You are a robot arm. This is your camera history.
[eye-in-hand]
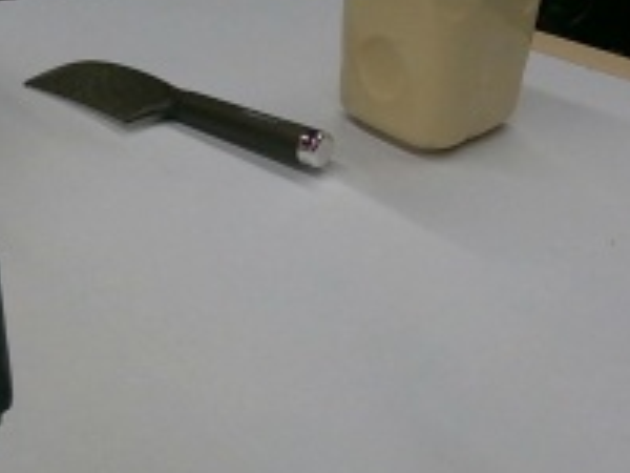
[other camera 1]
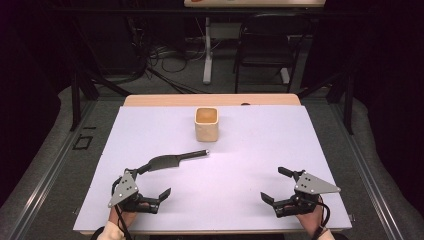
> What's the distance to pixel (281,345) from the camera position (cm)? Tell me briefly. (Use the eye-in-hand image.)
Maybe 25.0 centimeters.
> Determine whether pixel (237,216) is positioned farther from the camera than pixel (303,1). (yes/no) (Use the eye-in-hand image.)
no
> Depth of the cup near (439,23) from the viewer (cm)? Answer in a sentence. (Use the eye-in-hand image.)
I'd estimate 32.4 centimeters.
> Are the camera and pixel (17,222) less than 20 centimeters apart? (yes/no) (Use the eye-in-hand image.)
no
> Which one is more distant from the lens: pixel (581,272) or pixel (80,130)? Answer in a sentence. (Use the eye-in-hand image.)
The more distant is pixel (80,130).
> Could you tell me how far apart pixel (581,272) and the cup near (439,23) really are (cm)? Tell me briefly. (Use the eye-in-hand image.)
Straight line: 13.1 centimeters.
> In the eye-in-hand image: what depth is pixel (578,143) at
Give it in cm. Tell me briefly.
Approximately 38.6 centimeters.
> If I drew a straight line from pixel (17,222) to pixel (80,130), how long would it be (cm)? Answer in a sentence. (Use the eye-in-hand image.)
That's roughly 9.2 centimeters.
